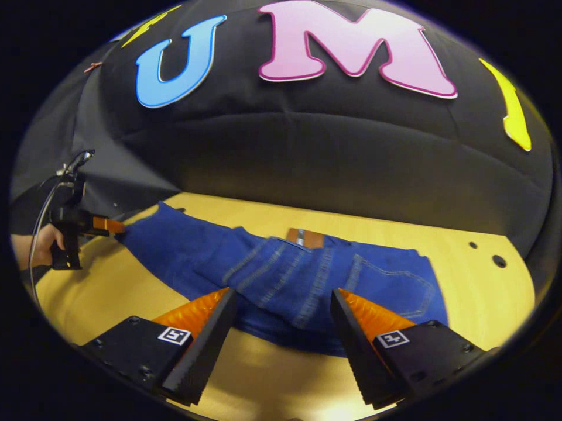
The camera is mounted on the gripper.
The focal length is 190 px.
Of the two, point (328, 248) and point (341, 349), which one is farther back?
Point (328, 248)
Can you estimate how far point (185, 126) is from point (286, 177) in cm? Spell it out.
Thirty centimetres
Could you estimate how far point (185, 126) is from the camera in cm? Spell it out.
Thirty-eight centimetres
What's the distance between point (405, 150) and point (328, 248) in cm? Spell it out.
Twenty-five centimetres
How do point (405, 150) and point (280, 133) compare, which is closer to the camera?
Point (405, 150)
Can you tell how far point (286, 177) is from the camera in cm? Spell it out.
Forty-one centimetres
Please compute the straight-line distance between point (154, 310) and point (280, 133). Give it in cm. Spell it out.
Forty-one centimetres
